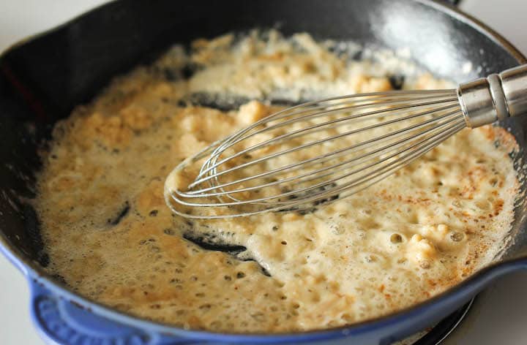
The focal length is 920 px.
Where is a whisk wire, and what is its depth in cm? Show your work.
Position in the image: (318, 151)
Edges: (167, 199), (459, 107)
Apparent span = √((459 - 167)² + (199 - 107)²) = 306 px
Real span ≈ 13.5 cm
Depth = focal length · real span / apparent span = 920 · 13.5 / 306 = 40.6 cm
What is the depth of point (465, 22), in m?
0.435
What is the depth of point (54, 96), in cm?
44.6
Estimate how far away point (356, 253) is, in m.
0.377
